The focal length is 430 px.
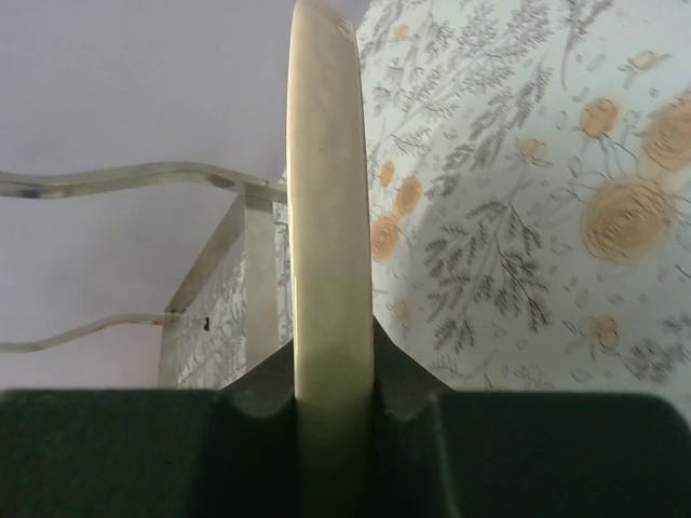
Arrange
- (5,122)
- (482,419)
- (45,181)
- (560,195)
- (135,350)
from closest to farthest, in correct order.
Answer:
1. (482,419)
2. (560,195)
3. (45,181)
4. (5,122)
5. (135,350)

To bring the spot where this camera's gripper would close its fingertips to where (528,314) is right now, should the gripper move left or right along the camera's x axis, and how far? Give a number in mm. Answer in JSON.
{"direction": "right", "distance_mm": 98}

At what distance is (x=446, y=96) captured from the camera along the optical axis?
0.309m

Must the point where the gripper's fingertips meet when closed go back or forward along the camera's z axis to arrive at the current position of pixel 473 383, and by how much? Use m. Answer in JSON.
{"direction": "forward", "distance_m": 0.096}

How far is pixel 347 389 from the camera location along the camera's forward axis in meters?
0.078

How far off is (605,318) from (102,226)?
612 mm

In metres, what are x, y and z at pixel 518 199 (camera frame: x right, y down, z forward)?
(0.098, -0.037, 0.240)

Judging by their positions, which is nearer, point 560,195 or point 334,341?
point 334,341

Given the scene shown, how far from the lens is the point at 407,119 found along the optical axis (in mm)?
344

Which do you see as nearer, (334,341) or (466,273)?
(334,341)

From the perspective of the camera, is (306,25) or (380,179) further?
(380,179)

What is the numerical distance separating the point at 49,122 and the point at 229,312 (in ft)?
1.078

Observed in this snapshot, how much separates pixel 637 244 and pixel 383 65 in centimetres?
28.5

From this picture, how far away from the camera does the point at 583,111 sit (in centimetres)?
21.6

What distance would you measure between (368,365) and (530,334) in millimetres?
169

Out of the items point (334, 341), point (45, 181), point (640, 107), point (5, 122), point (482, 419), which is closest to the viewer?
point (482, 419)

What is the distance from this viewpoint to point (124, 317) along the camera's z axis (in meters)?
0.722

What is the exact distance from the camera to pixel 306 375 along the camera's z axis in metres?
0.077

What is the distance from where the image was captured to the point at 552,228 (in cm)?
22.0

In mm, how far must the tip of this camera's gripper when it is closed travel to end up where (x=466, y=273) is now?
139

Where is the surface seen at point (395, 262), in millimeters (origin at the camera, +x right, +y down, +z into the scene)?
(38, -1, 325)

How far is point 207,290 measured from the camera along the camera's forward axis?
70.7cm

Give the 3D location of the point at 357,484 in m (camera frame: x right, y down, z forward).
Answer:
(0.002, 0.041, 0.078)

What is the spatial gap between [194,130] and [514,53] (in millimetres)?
391

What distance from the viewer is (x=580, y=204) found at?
0.209 m

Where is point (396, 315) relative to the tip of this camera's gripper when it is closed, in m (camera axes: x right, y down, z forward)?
(0.039, 0.019, 0.164)

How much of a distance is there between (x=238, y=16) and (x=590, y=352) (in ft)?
1.471
